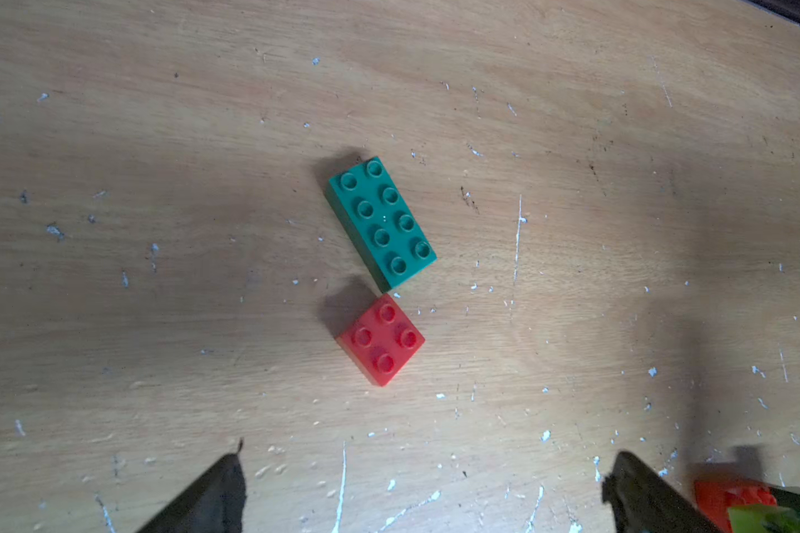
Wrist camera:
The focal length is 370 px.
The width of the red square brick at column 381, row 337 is 3.3 centimeters.
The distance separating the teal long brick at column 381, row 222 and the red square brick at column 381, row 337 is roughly 5.8 centimeters.
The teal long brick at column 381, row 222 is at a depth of 20.4 centimeters.
